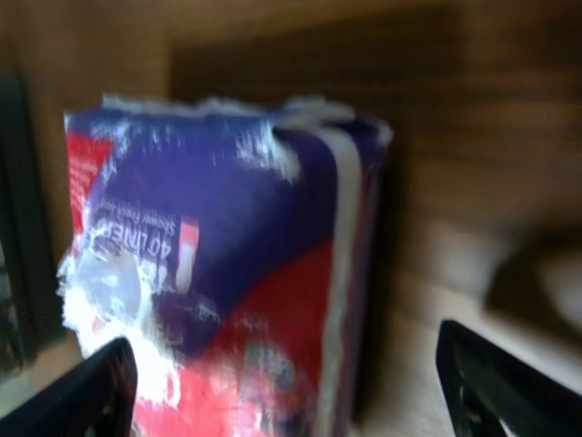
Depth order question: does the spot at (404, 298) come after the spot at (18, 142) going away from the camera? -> no
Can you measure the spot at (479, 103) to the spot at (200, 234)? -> Just about 72mm.
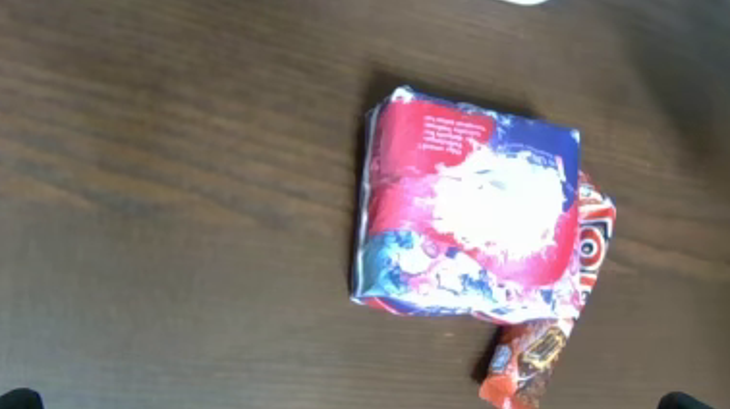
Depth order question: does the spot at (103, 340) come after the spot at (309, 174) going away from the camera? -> no
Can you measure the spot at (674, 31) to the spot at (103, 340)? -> Just about 491mm.
